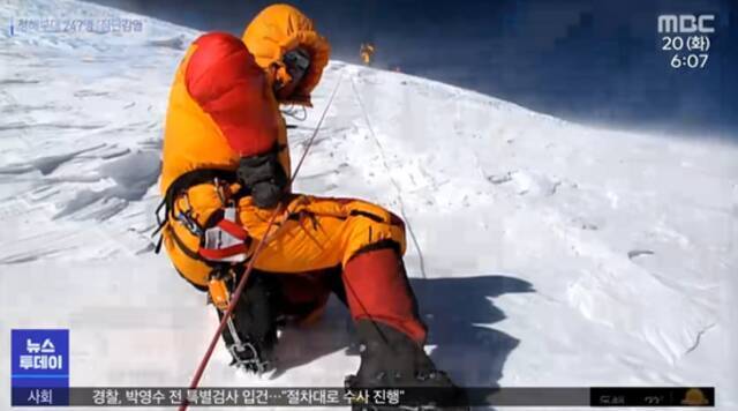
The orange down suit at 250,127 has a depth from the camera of 10 ft.
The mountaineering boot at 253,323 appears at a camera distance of 11 ft.
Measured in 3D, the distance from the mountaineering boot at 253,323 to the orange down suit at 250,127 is 2 ft.
